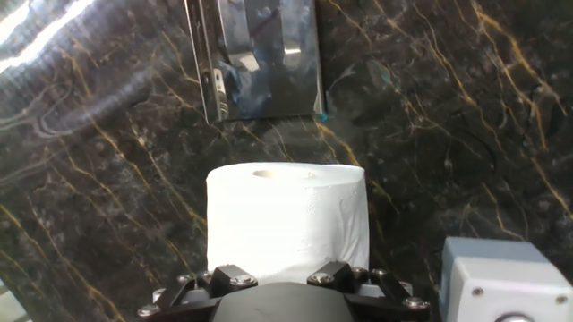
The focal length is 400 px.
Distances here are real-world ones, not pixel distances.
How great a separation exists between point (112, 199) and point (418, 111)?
0.293 m

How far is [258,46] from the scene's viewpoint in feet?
1.086

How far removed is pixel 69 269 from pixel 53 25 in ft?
0.790

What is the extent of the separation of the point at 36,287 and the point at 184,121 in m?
0.255

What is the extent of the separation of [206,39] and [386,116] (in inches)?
6.42

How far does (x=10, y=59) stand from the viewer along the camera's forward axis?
14.88 inches

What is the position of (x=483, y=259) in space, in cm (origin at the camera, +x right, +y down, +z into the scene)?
(14.4, 7.6, 30.2)

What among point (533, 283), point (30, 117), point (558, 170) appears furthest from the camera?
point (30, 117)

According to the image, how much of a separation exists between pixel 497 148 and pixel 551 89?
0.057 metres

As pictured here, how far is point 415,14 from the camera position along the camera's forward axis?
0.311 meters

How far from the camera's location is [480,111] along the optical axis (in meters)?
0.318

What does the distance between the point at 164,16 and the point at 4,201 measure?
0.257 m

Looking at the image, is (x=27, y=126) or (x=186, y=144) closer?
(x=186, y=144)

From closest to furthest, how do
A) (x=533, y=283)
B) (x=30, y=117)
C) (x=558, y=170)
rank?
(x=533, y=283)
(x=558, y=170)
(x=30, y=117)

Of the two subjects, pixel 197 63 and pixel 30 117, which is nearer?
pixel 197 63

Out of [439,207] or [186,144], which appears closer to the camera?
[439,207]

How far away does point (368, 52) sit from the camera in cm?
32.3

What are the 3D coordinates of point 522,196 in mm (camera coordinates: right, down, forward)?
(187, 31, 327)

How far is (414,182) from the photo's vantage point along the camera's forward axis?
1.113ft

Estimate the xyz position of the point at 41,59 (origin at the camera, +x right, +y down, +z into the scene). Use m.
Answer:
(-0.227, -0.090, 0.373)

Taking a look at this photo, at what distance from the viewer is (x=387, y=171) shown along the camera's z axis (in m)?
0.341

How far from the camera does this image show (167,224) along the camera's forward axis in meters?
0.388

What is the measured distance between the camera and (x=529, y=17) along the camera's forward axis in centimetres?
29.8
